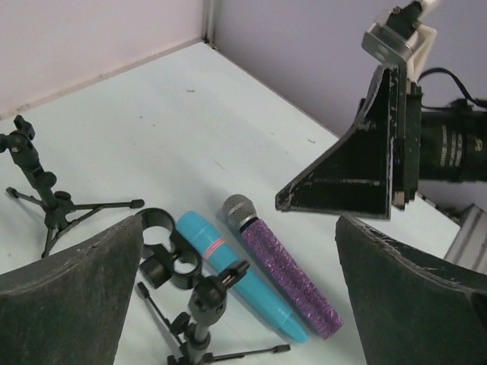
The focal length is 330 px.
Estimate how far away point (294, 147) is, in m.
0.65
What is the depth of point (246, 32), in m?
0.78
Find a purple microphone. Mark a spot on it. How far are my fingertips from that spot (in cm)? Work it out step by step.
Where the fingertips would meet: at (239, 225), depth ~ 14.9 cm
Purple microphone: at (288, 277), depth ~ 45.3 cm
Forward = object depth - fingertip depth = 45.3 - 14.9 = 30.4 cm
Right of the fingertips ~ 6.5 cm
Down from the fingertips ~ 11.1 cm
Total distance = sqrt(forward**2 + right**2 + down**2) = sqrt(30.4**2 + 6.5**2 + 11.1**2) = 33.0 cm
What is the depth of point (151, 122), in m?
0.63
